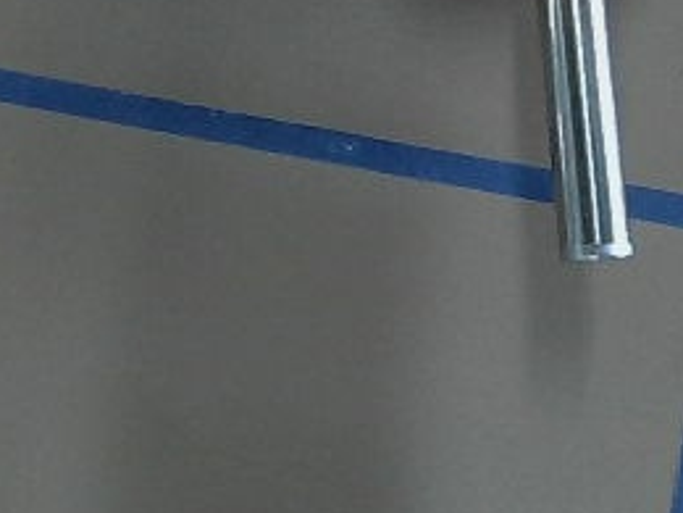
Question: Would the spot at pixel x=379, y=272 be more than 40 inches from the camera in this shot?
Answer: no

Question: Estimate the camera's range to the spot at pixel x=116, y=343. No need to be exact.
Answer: 0.38 meters

